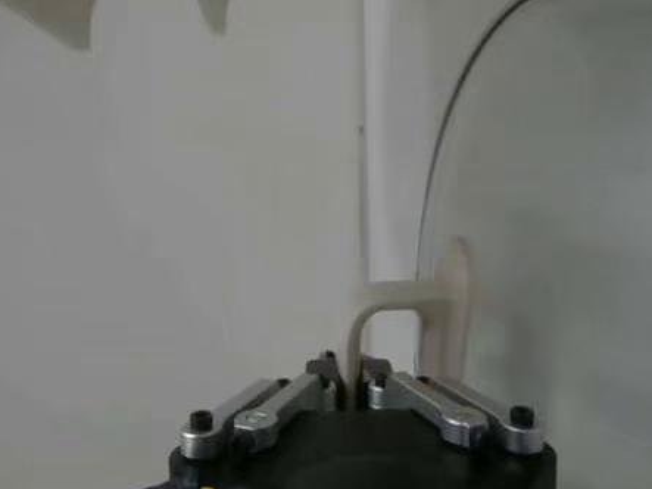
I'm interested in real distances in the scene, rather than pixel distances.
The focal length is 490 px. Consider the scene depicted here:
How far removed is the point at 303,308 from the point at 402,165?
21.3 cm

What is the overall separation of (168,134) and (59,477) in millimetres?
386

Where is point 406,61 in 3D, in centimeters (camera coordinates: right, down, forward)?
(6.0, -13.5, 35.8)

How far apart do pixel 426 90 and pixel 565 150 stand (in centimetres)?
16.0

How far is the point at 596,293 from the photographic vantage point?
167 mm

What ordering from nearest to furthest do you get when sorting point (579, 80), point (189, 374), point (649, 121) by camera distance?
point (649, 121) → point (579, 80) → point (189, 374)

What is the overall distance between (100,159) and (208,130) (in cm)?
11.0

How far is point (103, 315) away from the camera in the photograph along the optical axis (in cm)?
49.7

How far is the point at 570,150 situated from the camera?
0.578 ft

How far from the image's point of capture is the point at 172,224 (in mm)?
495

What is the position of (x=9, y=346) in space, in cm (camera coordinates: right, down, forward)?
(-32.5, 10.5, 48.7)

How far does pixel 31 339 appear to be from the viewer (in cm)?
48.9

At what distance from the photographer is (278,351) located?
20.87 inches

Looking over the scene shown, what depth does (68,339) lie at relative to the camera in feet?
1.623

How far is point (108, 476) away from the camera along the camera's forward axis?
0.520m

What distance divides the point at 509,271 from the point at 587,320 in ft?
0.179

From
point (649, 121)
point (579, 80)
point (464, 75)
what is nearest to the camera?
point (649, 121)

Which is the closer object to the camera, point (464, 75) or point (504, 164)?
point (504, 164)

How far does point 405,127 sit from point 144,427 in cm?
41.4

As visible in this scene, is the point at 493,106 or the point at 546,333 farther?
the point at 493,106

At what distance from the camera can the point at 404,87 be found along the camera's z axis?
369 millimetres

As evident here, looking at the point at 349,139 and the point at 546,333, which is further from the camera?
the point at 349,139

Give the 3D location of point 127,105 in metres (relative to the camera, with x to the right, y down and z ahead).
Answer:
(-0.196, -0.137, 0.474)
